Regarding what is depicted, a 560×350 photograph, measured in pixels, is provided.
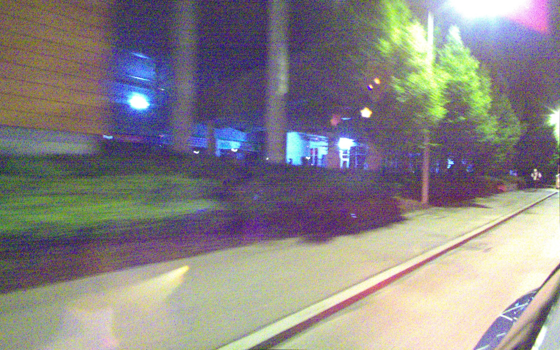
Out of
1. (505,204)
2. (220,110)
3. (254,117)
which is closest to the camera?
(505,204)

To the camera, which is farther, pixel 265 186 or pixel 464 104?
pixel 464 104

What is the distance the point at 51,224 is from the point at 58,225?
9 centimetres

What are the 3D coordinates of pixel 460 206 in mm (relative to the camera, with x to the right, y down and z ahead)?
(7538, 1351, 11814)

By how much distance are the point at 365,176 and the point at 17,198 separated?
10.5 metres

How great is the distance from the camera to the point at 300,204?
7.45 m

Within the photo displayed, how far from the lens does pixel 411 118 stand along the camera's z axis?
9.90 meters

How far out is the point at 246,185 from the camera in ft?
25.0

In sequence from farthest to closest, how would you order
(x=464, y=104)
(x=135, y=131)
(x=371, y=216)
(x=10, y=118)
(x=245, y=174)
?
(x=135, y=131) > (x=464, y=104) > (x=245, y=174) > (x=371, y=216) > (x=10, y=118)

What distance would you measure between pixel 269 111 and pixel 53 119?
848 centimetres

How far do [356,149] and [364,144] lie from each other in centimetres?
71

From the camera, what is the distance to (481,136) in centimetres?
1466

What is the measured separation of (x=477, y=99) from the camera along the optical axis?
11770mm

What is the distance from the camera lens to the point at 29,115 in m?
5.96

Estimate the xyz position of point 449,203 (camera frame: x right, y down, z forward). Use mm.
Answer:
(7448, 1333, 12476)

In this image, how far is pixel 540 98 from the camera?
113ft

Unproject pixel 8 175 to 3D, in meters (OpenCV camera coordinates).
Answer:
(-4.55, 0.06, 4.91)

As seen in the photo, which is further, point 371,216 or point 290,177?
point 290,177

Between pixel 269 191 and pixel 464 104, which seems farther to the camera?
pixel 464 104

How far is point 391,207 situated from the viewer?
32.3 ft

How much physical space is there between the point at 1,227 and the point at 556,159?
172ft

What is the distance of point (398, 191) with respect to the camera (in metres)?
11.8

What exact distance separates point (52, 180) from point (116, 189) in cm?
99
